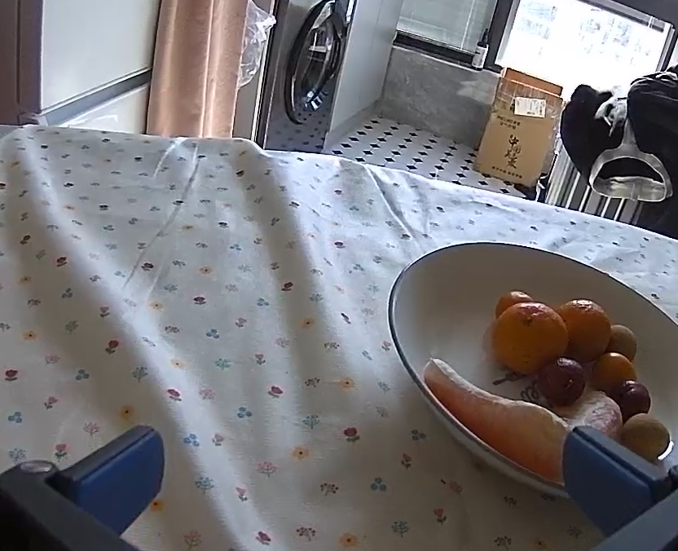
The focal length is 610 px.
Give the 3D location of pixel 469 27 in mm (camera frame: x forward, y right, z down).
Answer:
(2697, 617, -1195)

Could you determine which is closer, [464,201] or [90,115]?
[464,201]

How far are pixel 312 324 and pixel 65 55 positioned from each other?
2.670ft

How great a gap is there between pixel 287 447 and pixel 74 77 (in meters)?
0.906

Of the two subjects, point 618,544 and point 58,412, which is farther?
point 58,412

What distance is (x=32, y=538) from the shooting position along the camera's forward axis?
0.242ft

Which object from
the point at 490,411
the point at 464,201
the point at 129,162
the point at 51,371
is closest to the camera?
the point at 490,411

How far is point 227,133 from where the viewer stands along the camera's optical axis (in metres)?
1.406

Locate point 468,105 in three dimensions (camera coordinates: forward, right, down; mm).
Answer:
(2767, 609, -811)

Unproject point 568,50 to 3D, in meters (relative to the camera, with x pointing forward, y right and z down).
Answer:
(2.587, 1.074, -1.073)

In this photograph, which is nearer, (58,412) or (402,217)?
(58,412)

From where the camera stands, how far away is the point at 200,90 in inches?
48.47

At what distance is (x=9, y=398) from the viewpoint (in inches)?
10.06

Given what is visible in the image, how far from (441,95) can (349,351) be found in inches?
105.39

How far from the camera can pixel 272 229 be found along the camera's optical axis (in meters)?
0.421

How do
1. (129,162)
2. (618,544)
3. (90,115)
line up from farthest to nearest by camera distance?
(90,115)
(129,162)
(618,544)

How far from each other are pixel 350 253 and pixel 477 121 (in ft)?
8.368

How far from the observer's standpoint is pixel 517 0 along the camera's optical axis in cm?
254.8

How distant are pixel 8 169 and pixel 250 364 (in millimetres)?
267

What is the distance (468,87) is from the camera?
273.2 centimetres

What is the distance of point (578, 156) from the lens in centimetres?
122.0

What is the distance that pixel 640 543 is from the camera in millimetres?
66

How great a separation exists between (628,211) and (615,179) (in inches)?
4.06
